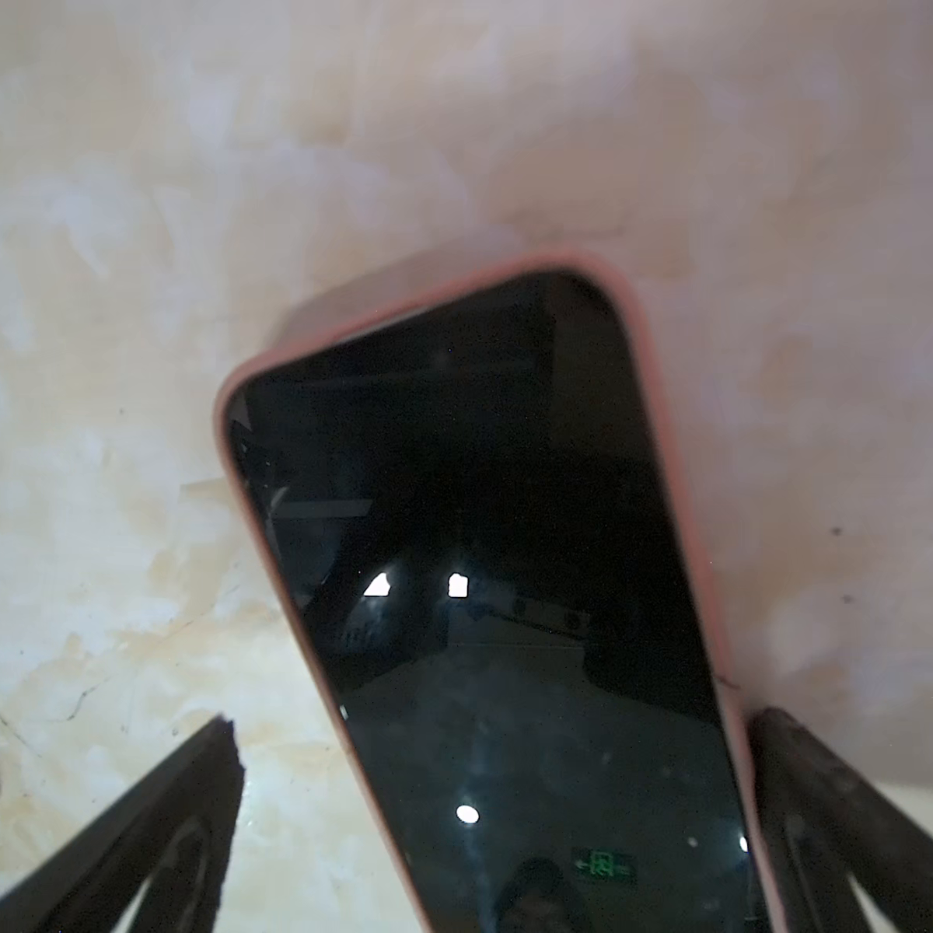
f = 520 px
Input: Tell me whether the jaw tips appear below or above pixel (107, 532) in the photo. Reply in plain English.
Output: In the photo, the jaw tips are below pixel (107, 532).
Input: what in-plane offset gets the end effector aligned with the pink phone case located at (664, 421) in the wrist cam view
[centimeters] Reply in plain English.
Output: Adjust 3 cm right and 5 cm up.
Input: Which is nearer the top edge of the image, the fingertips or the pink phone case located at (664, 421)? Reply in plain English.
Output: The pink phone case located at (664, 421) is closer to the top edge than the fingertips.
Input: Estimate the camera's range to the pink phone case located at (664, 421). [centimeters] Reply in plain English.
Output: Roughly 8 cm from the viewpoint.
